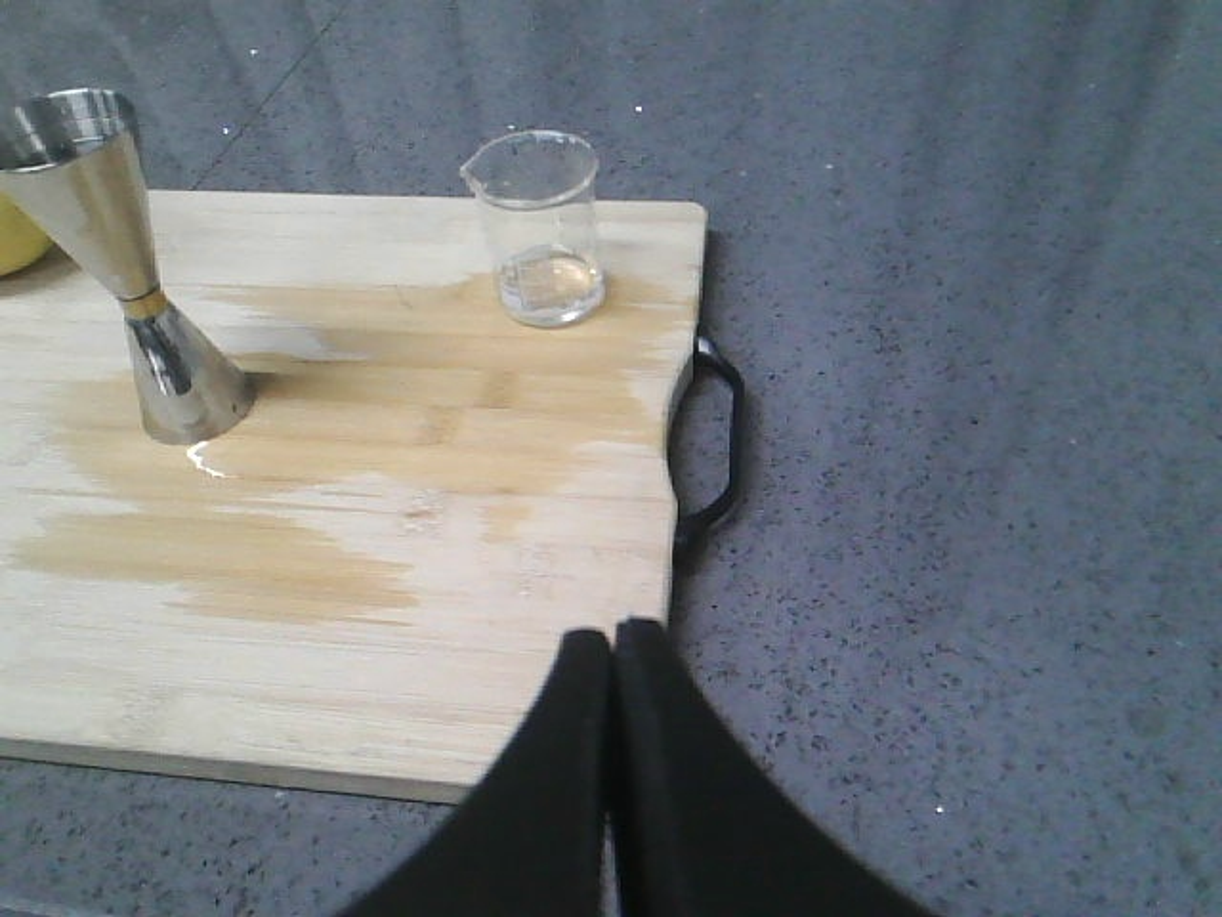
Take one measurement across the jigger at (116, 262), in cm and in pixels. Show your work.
Actual size ≈ 12.1 cm
Edge pixels: (44, 95), (193, 441)
Apparent size = √((193 − 44)² + (441 − 95)²) = 377 px
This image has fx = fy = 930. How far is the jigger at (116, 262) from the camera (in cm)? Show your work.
Depth = focal length × actual size ÷ apparent size = 930 × 12.1 ÷ 377 = 29.8 cm
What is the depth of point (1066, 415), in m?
0.35
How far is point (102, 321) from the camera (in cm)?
39.1
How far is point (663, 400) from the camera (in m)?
0.34
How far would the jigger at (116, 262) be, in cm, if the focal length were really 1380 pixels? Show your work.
Depth = focal length × actual size ÷ apparent size = 1380 × 12.1 ÷ 377 = 44.3 cm
